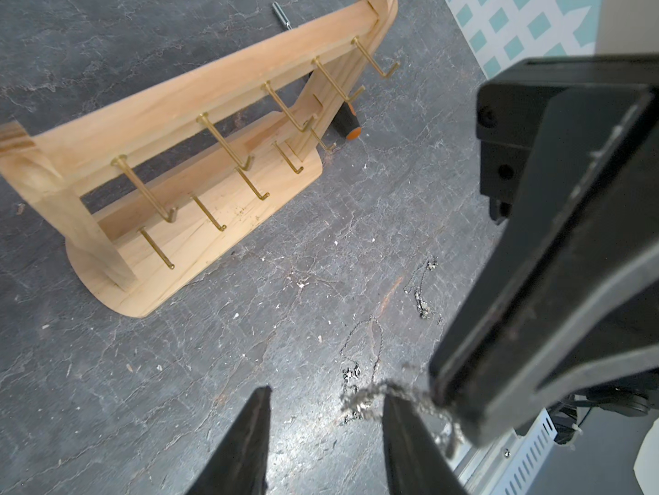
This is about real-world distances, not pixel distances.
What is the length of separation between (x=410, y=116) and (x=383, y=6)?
28.9 centimetres

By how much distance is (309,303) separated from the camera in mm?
324

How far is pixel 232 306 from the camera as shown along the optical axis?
0.290 metres

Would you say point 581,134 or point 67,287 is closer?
point 581,134

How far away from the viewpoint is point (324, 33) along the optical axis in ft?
0.583

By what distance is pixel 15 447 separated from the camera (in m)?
0.210

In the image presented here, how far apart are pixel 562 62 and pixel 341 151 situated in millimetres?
311

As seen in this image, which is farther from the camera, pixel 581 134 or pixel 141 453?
pixel 141 453

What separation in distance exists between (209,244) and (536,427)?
47.0cm

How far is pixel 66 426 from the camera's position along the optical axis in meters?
0.222

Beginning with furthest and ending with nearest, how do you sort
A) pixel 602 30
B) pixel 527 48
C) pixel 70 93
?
pixel 527 48 → pixel 70 93 → pixel 602 30

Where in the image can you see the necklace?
(378,390)

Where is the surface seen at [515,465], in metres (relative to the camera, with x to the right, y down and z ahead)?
(0.229, 0.250, 0.391)

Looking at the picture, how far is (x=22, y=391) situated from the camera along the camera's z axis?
0.710ft

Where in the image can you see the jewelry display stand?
(179, 159)

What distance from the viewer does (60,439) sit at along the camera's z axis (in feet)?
0.721

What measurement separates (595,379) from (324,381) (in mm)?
266

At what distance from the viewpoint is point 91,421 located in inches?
9.01

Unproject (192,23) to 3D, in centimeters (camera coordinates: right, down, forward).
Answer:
(-15.8, -24.2, 34.2)
